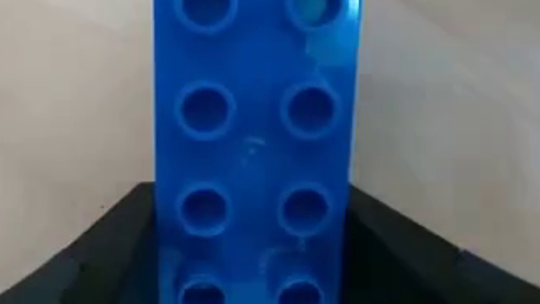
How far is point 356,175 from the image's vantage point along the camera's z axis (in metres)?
0.126

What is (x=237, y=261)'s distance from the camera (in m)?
0.091

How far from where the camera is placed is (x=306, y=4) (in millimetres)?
83

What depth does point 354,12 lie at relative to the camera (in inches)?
3.29

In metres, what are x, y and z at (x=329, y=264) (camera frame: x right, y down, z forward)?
(0.009, 0.018, 0.093)

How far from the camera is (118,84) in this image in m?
0.122

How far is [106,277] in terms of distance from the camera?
65 mm

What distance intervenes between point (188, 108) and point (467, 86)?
68mm

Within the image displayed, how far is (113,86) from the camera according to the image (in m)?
0.122

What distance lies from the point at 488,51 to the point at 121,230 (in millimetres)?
86

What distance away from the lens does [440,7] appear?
0.120m

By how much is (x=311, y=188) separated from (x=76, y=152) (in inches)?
2.52

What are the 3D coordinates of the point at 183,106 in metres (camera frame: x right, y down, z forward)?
(-0.014, -0.007, 0.083)

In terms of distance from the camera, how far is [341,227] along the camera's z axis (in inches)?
3.62

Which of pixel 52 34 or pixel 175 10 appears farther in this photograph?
pixel 52 34

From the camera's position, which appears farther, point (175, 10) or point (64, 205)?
point (64, 205)

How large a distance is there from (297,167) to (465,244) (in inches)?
2.30

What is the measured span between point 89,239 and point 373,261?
0.135ft

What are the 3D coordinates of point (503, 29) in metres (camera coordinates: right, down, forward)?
(0.049, -0.026, 0.121)

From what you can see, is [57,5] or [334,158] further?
[57,5]
